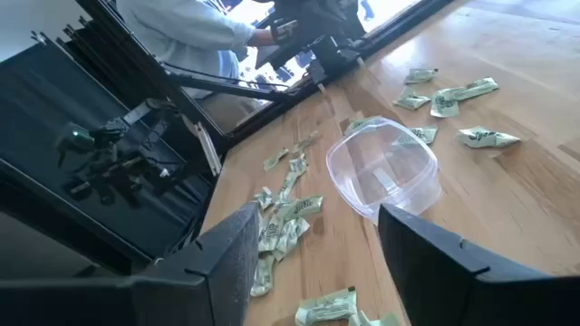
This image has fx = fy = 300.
The TCP must translate sideways to align with the pale green sachet at pixel column 476, row 137, by 18.0 cm to the right.
The forward offset of the pale green sachet at pixel column 476, row 137 from the gripper's fingertips along the gripper's axis is 20.2 cm.
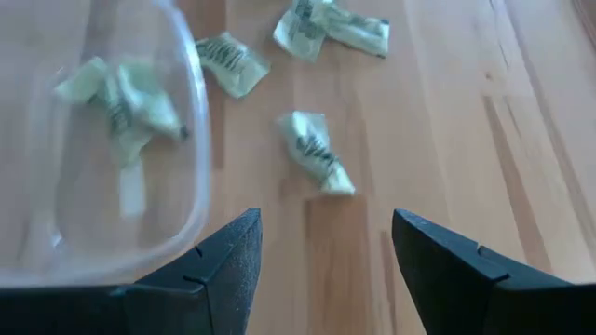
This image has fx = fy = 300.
The TCP must translate sideways to align with the thin packet at pixel column 238, row 68, by 5.1 cm to the left.
The forward offset of the thin packet at pixel column 238, row 68 from the gripper's fingertips along the gripper's axis is 10.6 cm.
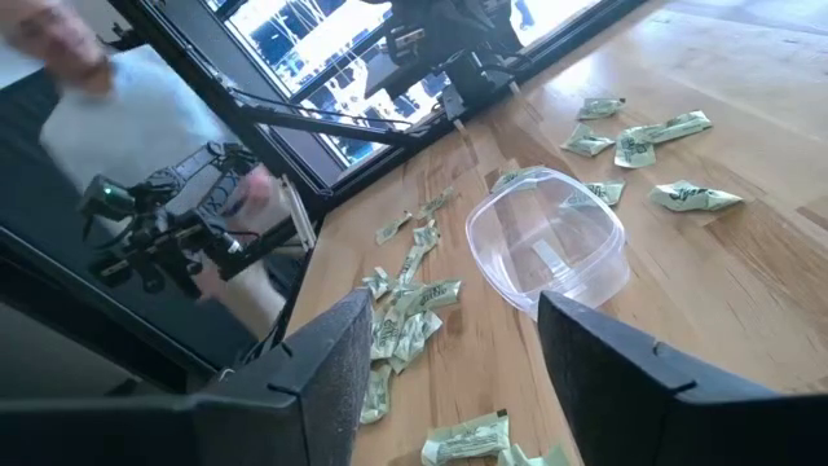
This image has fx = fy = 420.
The TCP must translate sideways to align with the pale green sachet at pixel column 679, row 196, by 18.1 cm to the right.
The forward offset of the pale green sachet at pixel column 679, row 196 from the gripper's fingertips along the gripper's axis is 20.3 cm.
